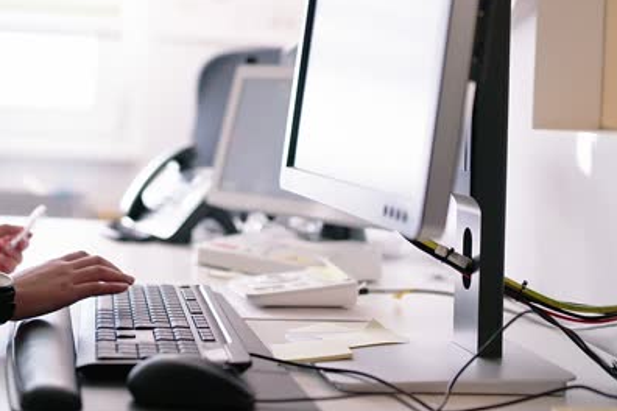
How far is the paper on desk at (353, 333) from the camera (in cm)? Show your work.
Opposite edges: (287, 338), (399, 335)
Actual size across the line of sight: about 12.3 cm
Size in pixels = sqrt((399 - 287)^2 + (338 - 335)^2) = 112 px
Focal length: about 960 px
Depth = focal length * actual size / size in pixels = 960 * 12.3 / 112 = 105.4 cm
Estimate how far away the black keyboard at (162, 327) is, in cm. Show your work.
Opposite edges: (74, 345), (245, 344)
Actual size across the line of sight: about 16.9 cm
Size in pixels = sqrt((245 - 74)^2 + (345 - 344)^2) = 171 px
Depth = focal length * actual size / size in pixels = 960 * 16.9 / 171 = 94.9 cm
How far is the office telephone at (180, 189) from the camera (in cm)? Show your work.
Opposite edges: (109, 227), (236, 228)
Actual size across the line of sight: about 27.6 cm
Size in pixels = sqrt((236 - 109)^2 + (228 - 227)^2) = 127 px
Depth = focal length * actual size / size in pixels = 960 * 27.6 / 127 = 208.6 cm
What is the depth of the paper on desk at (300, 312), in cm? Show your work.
Opposite edges: (214, 293), (372, 317)
Actual size across the line of sight: about 20.3 cm
Size in pixels = sqrt((372 - 214)^2 + (317 - 293)^2) = 160 px
Depth = focal length * actual size / size in pixels = 960 * 20.3 / 160 = 121.8 cm
